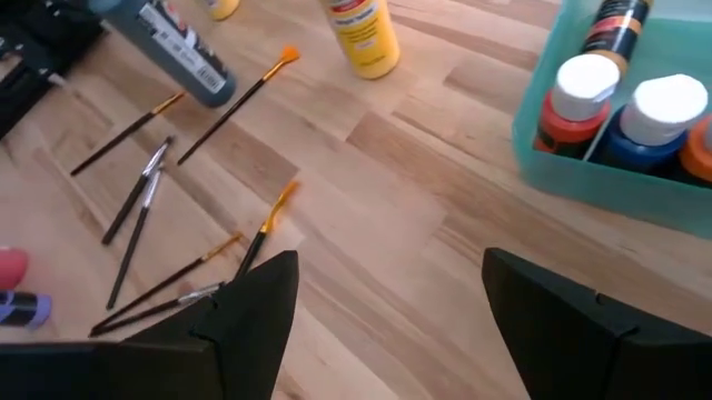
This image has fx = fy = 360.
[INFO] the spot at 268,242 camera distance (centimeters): 32
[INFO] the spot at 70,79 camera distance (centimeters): 52
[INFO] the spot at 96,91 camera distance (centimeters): 49
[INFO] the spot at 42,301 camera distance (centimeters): 36
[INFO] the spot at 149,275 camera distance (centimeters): 34
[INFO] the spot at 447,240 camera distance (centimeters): 27
